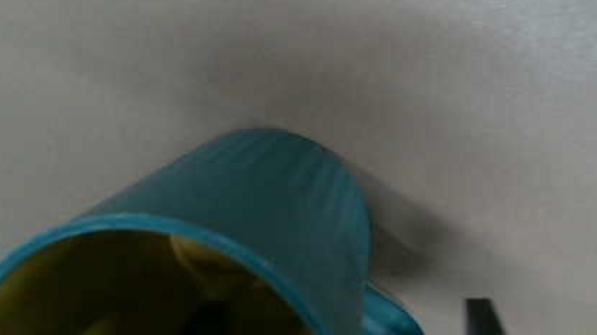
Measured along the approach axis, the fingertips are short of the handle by 0.023 m.
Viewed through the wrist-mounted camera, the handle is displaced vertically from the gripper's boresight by 0.014 m down.
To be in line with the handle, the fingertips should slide 0.012 m right.
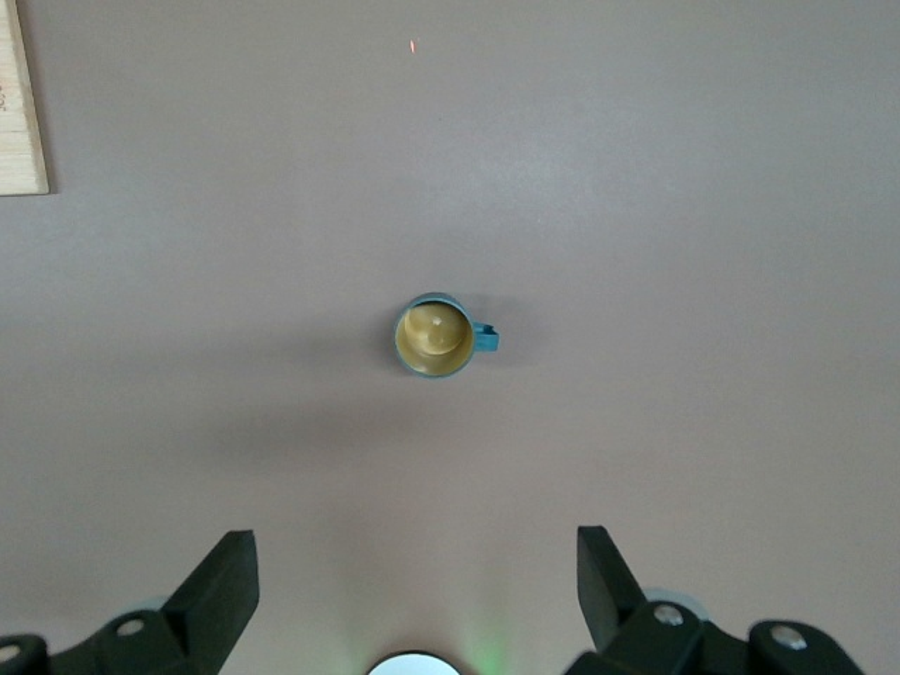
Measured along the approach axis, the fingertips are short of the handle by 0.427 m.
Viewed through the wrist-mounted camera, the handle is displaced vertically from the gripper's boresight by 0.014 m up.
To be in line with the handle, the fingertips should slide 0.050 m right.
